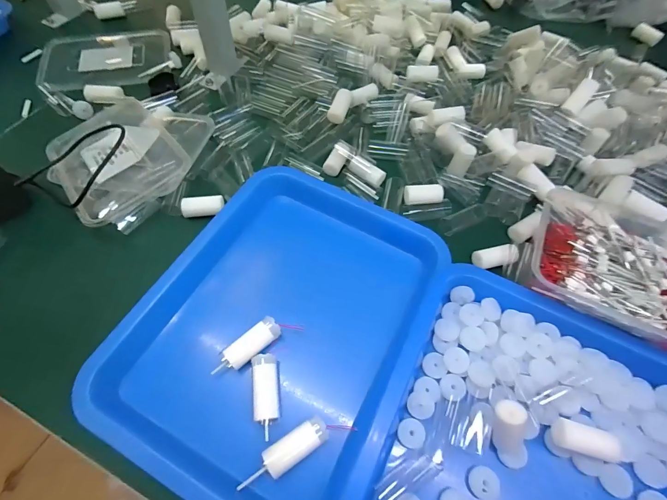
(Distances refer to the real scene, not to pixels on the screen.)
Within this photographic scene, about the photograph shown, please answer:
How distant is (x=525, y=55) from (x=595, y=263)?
360 mm

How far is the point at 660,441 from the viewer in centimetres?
26.8

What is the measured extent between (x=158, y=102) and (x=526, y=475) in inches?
21.61

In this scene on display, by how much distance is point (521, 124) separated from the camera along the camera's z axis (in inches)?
16.48

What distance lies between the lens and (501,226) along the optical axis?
37.9 centimetres

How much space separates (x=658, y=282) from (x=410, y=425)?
252mm

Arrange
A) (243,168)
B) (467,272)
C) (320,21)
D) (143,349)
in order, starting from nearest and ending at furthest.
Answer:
(143,349), (467,272), (243,168), (320,21)

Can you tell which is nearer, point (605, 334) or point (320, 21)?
point (605, 334)

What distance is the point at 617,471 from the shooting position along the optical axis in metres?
0.260

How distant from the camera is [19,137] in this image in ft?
1.361

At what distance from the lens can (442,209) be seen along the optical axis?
0.373 meters

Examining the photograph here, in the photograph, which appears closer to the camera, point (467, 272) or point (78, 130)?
point (467, 272)

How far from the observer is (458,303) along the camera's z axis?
31.7 centimetres

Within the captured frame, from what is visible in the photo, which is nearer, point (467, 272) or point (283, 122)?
point (467, 272)

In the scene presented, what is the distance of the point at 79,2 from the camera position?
589mm

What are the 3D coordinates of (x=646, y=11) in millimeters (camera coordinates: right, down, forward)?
(544, -414, 591)

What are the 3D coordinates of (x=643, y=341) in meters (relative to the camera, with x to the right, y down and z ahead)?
(0.265, 0.078, 0.290)

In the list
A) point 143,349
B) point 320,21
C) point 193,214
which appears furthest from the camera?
point 320,21

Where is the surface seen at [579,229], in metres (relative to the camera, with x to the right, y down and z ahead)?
(0.237, -0.019, 0.329)

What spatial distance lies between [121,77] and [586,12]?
80.8 centimetres

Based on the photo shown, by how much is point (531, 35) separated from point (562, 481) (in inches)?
22.25

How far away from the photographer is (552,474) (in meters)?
0.264

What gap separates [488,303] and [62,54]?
0.655 m
